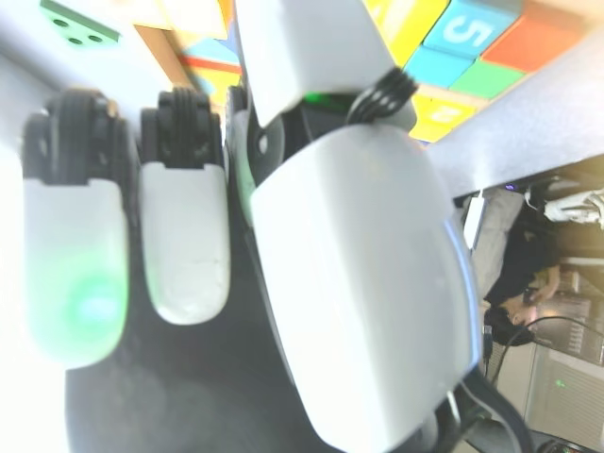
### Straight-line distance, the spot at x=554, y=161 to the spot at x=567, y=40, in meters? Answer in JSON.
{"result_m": 0.291}

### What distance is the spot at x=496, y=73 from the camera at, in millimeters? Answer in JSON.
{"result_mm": 157}

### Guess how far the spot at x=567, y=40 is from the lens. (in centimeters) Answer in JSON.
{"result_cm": 12.6}

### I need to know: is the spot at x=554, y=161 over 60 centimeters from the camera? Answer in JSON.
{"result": false}

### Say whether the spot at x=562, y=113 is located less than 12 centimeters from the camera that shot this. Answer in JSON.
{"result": false}

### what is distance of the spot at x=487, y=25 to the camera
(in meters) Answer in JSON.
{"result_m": 0.127}

